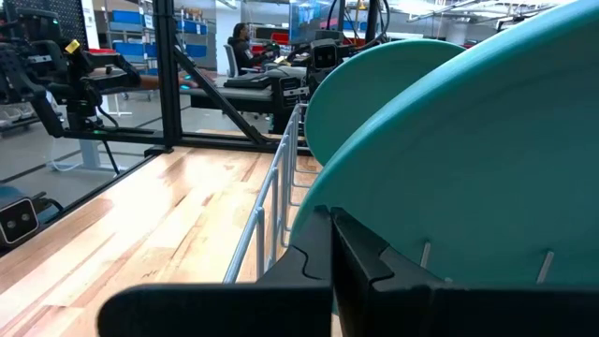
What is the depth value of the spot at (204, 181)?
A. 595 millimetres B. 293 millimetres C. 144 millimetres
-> A
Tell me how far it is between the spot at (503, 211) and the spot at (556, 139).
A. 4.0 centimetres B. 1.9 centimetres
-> A
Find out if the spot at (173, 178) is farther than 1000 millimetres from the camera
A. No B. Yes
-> A
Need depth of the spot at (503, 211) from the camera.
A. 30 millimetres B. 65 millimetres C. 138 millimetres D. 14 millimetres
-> C
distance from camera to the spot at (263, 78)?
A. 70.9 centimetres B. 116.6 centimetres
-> B
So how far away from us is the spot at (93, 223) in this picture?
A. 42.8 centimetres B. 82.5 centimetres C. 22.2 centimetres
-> A
